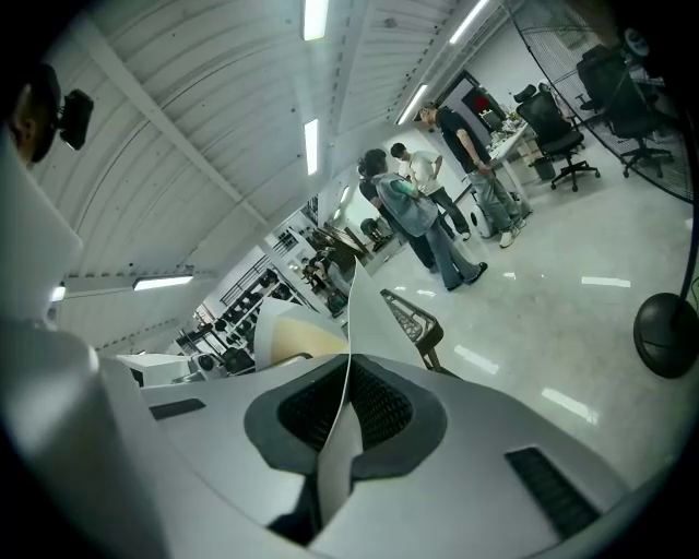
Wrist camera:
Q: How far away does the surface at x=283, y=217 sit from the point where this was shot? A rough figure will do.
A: Somewhere near 3.9 meters.
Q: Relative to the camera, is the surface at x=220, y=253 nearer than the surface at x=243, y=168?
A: no
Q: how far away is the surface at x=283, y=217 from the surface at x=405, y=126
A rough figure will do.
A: It comes to 4.1 meters.
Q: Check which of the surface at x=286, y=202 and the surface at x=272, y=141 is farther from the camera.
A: I think the surface at x=286, y=202.
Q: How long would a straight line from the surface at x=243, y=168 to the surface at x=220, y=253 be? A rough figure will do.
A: Approximately 2.3 meters.
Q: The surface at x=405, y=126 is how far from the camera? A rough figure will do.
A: Roughly 3.5 meters from the viewpoint.
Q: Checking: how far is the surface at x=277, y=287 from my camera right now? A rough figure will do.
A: About 3.5 meters from the camera.
